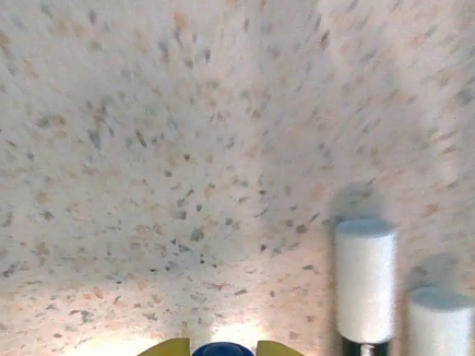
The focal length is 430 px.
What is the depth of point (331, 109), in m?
0.112
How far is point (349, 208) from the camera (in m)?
0.120
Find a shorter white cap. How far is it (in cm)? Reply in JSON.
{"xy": [440, 315], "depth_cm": 11.8}
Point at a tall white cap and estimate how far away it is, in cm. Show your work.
Pixel: (365, 241)
Edges: (365, 218), (365, 342)
Apparent span = 342 − 218 = 124 px
Actual span ≈ 3.4 cm
Distance = focal length × actual span ÷ apparent span = 430 × 3.4 ÷ 124 = 11.8 cm
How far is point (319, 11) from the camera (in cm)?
10.5
